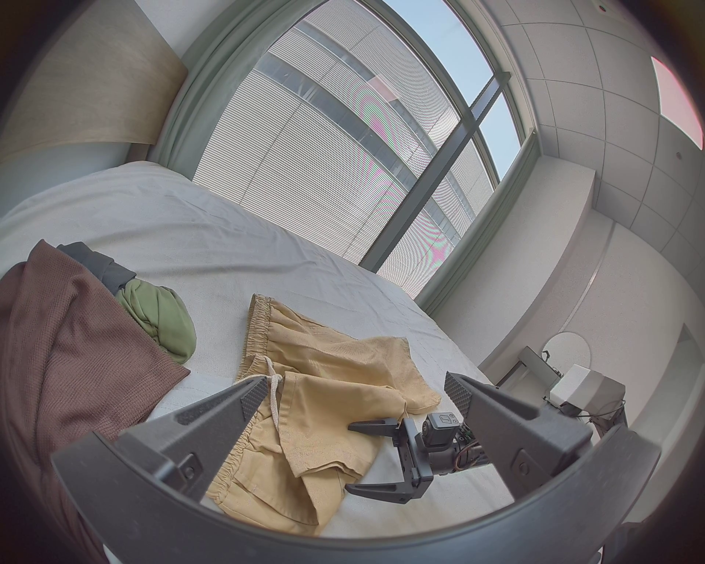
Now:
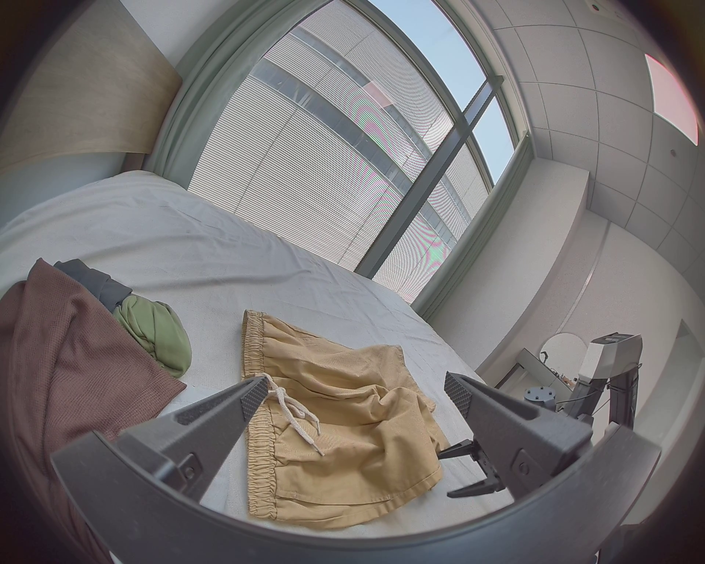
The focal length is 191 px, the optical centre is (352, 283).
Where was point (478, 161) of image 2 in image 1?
[485, 157]
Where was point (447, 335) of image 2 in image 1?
[450, 331]
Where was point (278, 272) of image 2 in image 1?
[283, 263]
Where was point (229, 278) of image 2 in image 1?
[234, 267]
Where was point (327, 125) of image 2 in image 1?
[332, 119]
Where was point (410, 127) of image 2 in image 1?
[416, 122]
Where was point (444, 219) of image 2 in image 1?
[448, 215]
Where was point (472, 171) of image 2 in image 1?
[476, 168]
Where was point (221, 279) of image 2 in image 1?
[227, 268]
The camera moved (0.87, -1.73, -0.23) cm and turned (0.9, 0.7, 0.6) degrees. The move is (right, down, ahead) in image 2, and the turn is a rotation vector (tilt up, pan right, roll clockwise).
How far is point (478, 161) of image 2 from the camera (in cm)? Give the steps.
Match in image 1: (485, 157)
Lens distortion: too large to triangulate
Depth by eye ≈ 157.9 cm
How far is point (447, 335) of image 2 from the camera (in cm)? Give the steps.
Match in image 1: (450, 331)
Lens distortion: too large to triangulate
Depth by eye ≈ 205.1 cm
